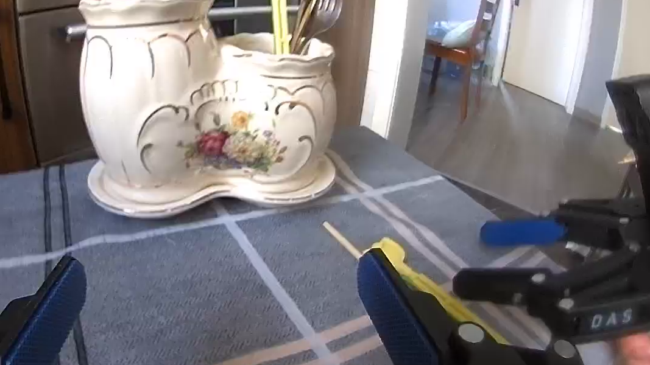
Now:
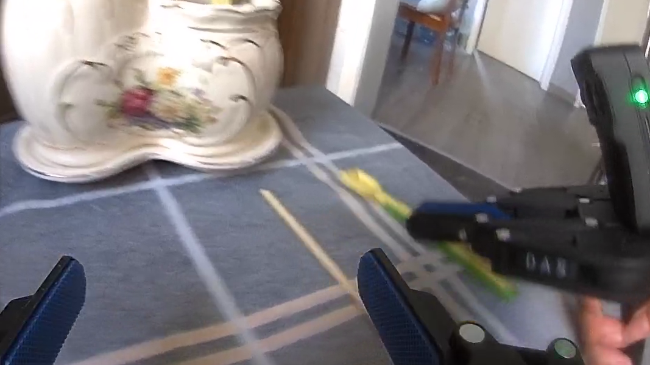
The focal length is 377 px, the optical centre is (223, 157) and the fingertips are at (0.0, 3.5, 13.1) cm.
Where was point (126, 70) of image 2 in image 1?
[204, 114]
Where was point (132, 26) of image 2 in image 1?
[209, 73]
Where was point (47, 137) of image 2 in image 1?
[125, 176]
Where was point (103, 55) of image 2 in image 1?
[185, 100]
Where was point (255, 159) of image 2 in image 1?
[315, 194]
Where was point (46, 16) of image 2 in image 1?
[130, 63]
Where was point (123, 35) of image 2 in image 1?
[203, 82]
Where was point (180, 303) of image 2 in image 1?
[258, 324]
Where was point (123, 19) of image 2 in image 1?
[200, 67]
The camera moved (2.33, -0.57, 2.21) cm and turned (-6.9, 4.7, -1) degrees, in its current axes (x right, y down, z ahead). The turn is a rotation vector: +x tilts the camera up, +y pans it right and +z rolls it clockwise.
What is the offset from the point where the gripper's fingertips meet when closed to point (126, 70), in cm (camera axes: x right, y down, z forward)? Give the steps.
Same point in image 1: (204, 114)
Lens distortion: too large to triangulate
Estimated depth ≈ 19.5 cm
Right of the camera ≈ -5.2 cm
Down from the camera ≈ -4.7 cm
Offset = (right, down, depth) − fingertips = (-5.2, -4.7, 19.5) − (0.0, 3.5, 13.1) = (-5.2, -8.2, 6.4) cm
Between the fingers? no
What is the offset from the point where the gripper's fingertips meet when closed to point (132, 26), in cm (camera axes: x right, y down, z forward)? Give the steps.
Same point in image 1: (209, 73)
Lens distortion: too large to triangulate
Estimated depth ≈ 18.9 cm
Right of the camera ≈ -4.9 cm
Down from the camera ≈ -7.0 cm
Offset = (right, down, depth) − fingertips = (-4.9, -7.0, 18.9) − (0.0, 3.5, 13.1) = (-4.9, -10.5, 5.8) cm
Between the fingers? no
